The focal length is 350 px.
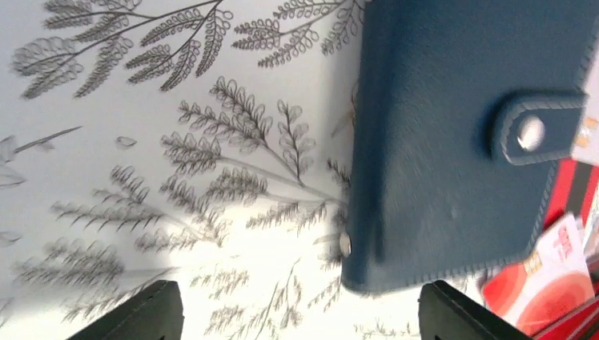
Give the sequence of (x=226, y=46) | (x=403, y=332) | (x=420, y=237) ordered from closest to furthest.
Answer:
(x=226, y=46)
(x=420, y=237)
(x=403, y=332)

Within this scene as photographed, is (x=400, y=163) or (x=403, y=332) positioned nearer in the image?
(x=400, y=163)

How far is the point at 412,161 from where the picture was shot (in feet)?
0.325

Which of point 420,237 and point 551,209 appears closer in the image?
point 420,237

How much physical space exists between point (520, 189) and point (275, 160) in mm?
83

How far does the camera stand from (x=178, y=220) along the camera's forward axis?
9.8 centimetres

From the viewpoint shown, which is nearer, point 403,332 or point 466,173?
point 466,173

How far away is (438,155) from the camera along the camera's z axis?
0.101 m

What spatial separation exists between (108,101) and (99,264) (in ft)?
0.148

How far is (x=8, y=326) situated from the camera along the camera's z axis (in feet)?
0.299

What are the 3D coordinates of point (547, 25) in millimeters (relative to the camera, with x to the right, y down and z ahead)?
(70, -41, 98)

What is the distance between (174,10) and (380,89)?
5.5cm

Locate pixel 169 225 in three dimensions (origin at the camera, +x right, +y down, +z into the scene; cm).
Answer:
(-3.7, 1.6, 9.7)

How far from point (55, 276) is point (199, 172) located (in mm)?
47

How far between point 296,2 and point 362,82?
2.7cm

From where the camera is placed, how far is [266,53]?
0.298 ft

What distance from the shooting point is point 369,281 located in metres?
0.110

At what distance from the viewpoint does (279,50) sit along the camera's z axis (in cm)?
9.2

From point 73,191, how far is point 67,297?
32 millimetres

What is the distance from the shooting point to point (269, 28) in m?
0.089

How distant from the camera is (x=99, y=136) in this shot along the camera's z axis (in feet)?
0.276

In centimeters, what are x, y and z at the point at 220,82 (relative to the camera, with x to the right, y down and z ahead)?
(-2.0, -2.2, 9.0)

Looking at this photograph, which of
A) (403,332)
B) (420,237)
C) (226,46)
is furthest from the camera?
(403,332)
